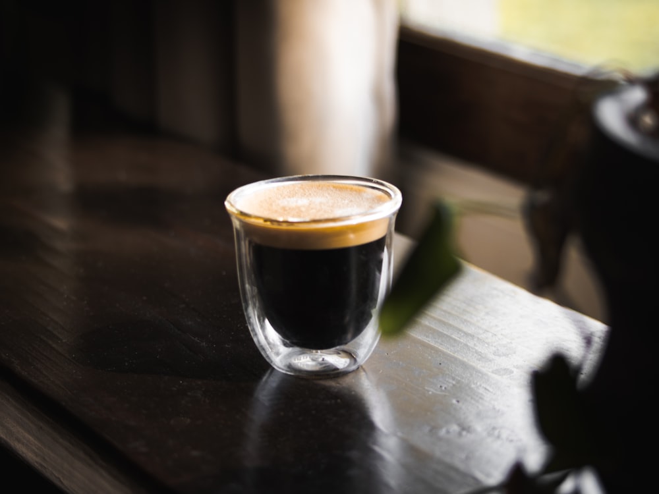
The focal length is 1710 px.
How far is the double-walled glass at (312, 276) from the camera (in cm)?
65.2
